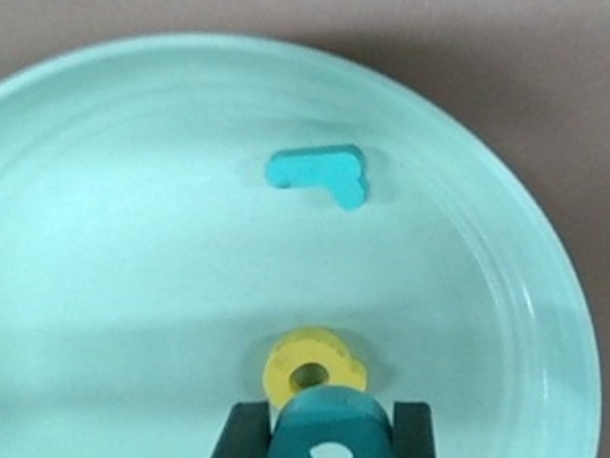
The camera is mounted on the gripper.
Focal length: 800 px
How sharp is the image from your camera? Slightly blurry and soft.
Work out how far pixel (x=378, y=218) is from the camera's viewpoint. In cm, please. approximately 21.3 cm
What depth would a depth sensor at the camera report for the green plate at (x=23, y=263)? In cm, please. approximately 22.5 cm
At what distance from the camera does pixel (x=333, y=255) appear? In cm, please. approximately 21.8 cm
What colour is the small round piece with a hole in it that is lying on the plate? The small round piece with a hole is yellow.
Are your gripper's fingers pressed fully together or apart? The two dark fingertips are apart, with a rounded teal shape visible between them.
